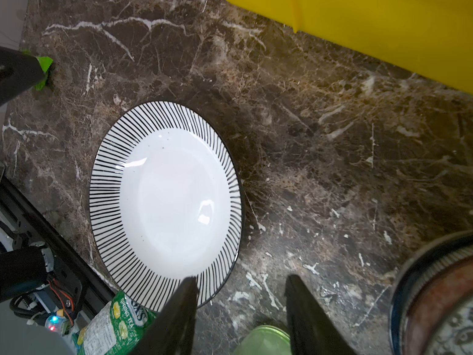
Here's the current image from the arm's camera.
> Should the hand be moved left or right to match up with the floral bowl near (471,299)?
[A] right
[B] left
[A]
